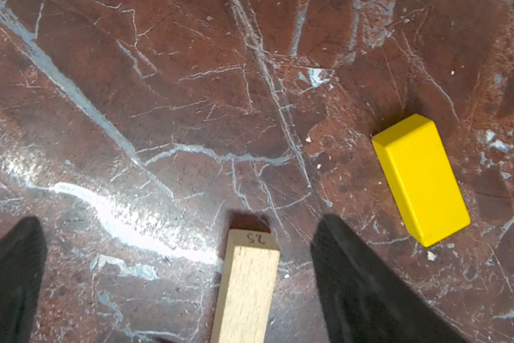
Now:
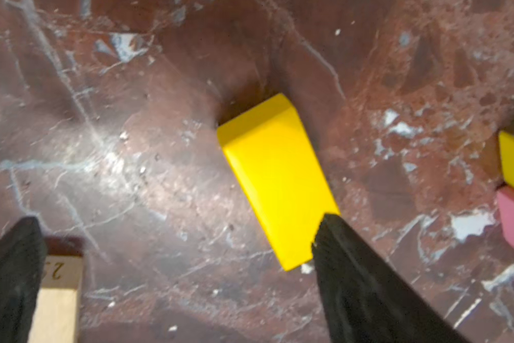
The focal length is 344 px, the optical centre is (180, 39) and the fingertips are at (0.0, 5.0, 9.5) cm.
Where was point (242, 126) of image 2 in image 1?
[397, 133]
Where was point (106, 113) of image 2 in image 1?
[298, 123]
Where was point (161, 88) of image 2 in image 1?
[336, 106]
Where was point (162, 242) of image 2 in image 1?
[328, 225]
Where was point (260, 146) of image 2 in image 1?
[410, 148]
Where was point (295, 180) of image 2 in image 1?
[434, 176]
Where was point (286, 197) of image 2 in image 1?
[427, 188]
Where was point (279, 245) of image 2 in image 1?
[421, 226]
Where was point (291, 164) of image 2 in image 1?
[431, 163]
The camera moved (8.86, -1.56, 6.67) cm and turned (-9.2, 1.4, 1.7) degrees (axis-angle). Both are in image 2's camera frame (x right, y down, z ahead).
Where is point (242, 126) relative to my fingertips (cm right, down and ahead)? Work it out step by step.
In image 1: (397, 133)
Lens distortion: small
With the camera's turn undone = (397, 133) rotated by (9.2, -1.4, -1.7) degrees = (381, 69)
Parallax in x = 381 - 242 = 139 px
Pixels from centre = 381 - 180 = 201 px
Depth = (focal length · move right - pixels from centre · move ahead) / parallax = (344 · 8.86 - 201 · 6.67) / 139 = (3047.84 - 1340.67) / 139 = 1707.17 / 139 = 12.3 cm
Right of the camera ≈ 2.2 cm
Down from the camera ≈ 2.9 cm
Offset = (right, down, depth) - fingertips = (2.2, 2.9, 12.3) - (0.0, 5.0, 9.5) = (2.2, -2.1, 2.8) cm
Is that point where the fingertips would close? no
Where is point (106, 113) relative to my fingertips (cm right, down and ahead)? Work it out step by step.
In image 1: (298, 123)
Lens distortion: small
With the camera's turn undone = (298, 123) rotated by (9.2, -1.4, -1.7) degrees = (287, 63)
Parallax in x = 287 - 106 = 181 px
Pixels from centre = 287 - 180 = 107 px
Depth = (focal length · move right - pixels from centre · move ahead) / parallax = (344 · 8.86 - 107 · 6.67) / 181 = (3047.84 - 713.69) / 181 = 2334.15 / 181 = 12.9 cm
Right of the camera ≈ -2.8 cm
Down from the camera ≈ 2.6 cm
Offset = (right, down, depth) - fingertips = (-2.8, 2.6, 12.9) - (0.0, 5.0, 9.5) = (-2.8, -2.4, 3.4) cm
Is that point where the fingertips would close? no
